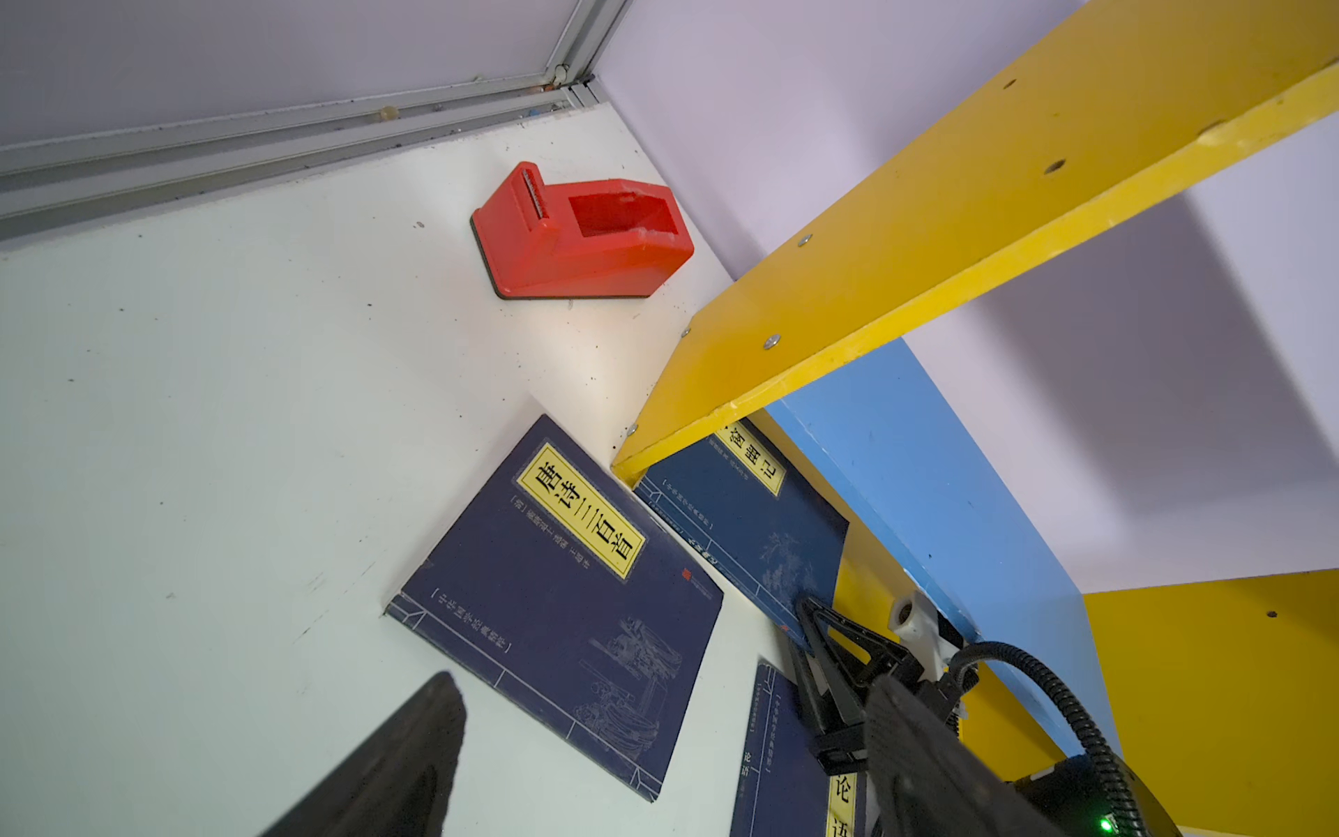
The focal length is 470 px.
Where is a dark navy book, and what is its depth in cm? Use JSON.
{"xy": [555, 594], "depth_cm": 28.5}
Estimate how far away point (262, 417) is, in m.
0.225
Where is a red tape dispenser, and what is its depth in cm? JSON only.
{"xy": [569, 239], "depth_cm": 31.7}
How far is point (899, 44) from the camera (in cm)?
40.7
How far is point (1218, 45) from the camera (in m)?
0.160
